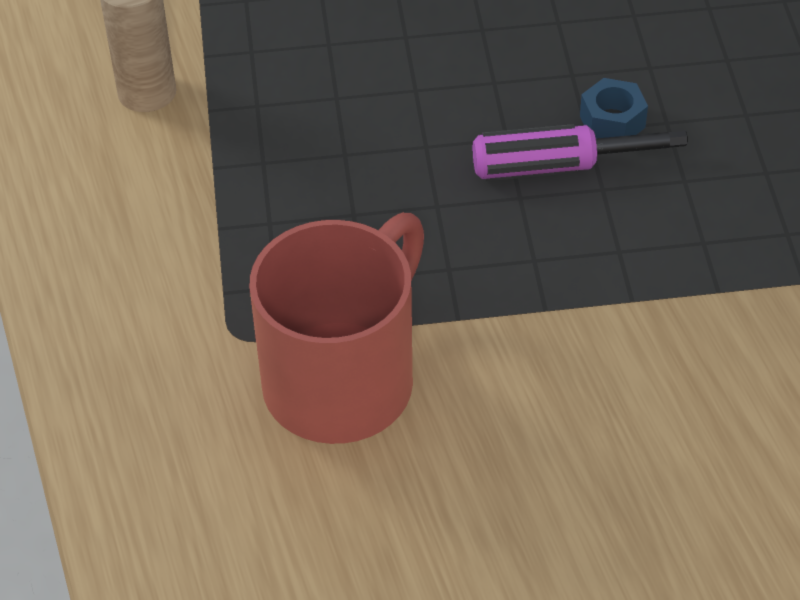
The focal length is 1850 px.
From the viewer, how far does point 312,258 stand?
0.896 metres

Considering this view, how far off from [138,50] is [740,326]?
0.354 m

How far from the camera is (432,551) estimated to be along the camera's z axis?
854 mm

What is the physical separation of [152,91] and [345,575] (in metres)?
0.324

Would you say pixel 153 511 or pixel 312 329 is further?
pixel 312 329

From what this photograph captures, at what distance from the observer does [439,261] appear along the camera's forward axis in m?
0.967

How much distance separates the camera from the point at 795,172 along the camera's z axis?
1.004 metres

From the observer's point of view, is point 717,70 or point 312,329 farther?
point 717,70

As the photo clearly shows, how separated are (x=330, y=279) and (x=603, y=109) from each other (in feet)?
0.711

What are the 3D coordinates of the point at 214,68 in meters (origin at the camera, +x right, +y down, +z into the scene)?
(-0.106, -0.133, 1.063)

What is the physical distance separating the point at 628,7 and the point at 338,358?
0.358 metres

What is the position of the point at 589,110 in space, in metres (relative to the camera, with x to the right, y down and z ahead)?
(0.104, -0.104, 1.013)

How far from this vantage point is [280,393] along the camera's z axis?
0.879m

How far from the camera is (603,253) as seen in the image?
3.178ft

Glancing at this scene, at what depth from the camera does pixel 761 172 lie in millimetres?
1004

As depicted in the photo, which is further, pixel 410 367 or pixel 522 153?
pixel 522 153

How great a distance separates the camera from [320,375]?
2.797 feet
